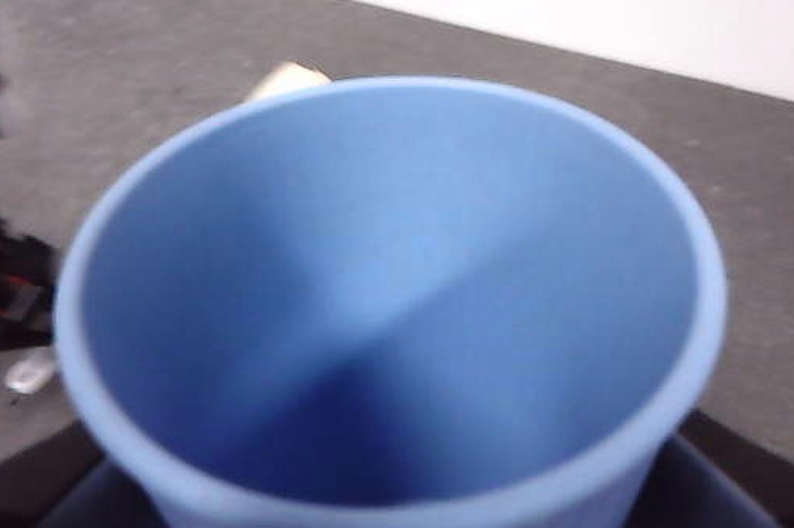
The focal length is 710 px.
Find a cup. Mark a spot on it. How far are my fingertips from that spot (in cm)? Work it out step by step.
Where the fingertips would meet: pixel (398, 370), depth ≈ 13.4 cm
Cup: pixel (374, 318), depth ≈ 14.1 cm
Ahead = object depth - fingertip depth = 14.1 - 13.4 = 0.7 cm
Right of the fingertips ≈ -0.5 cm
Down from the fingertips ≈ -0.9 cm
Straight-line distance = √(ahead² + right² + down²) = √(0.7² + (-0.5)² + (-0.9)²) = 1.2 cm
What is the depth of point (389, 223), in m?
0.130
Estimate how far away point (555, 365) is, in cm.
12.3
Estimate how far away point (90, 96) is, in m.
0.708
